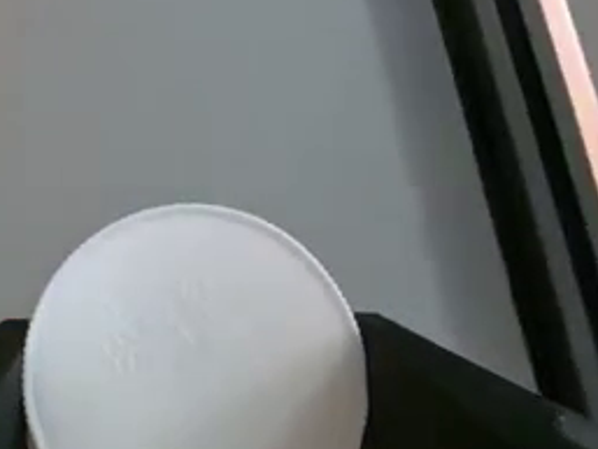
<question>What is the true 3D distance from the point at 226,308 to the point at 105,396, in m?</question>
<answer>About 0.019 meters</answer>
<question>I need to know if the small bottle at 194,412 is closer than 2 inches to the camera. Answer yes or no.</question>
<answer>No</answer>
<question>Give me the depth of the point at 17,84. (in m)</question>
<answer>About 0.179 meters</answer>
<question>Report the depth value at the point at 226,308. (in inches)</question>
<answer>About 3.7 inches</answer>
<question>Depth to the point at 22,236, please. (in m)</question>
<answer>About 0.170 meters</answer>
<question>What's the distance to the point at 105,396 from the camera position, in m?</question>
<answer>About 0.089 meters</answer>
